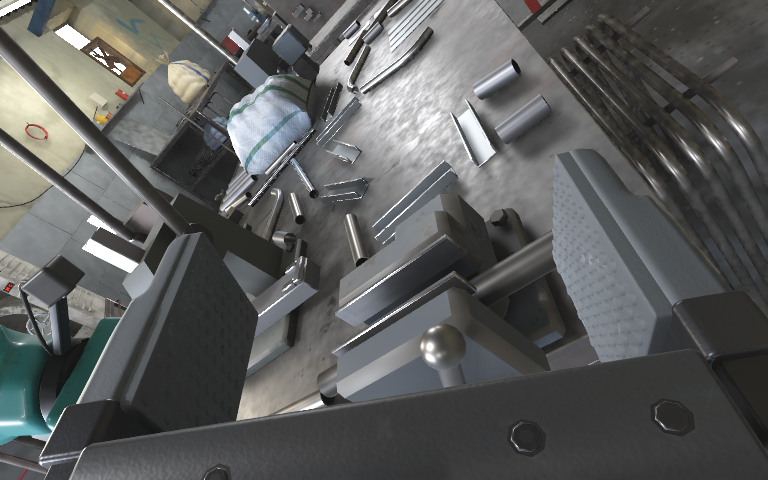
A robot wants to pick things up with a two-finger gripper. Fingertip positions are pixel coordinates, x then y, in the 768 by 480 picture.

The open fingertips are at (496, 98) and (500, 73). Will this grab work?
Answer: Yes

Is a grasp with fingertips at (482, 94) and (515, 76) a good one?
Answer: No

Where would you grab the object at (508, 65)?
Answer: [[473, 100], [528, 68]]

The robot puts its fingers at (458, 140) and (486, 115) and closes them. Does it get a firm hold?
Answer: Yes

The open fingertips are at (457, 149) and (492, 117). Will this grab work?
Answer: Yes

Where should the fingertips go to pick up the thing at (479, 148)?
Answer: [[459, 146], [490, 120]]

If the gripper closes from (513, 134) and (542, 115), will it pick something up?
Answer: No

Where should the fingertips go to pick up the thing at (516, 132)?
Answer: [[498, 144], [556, 102]]

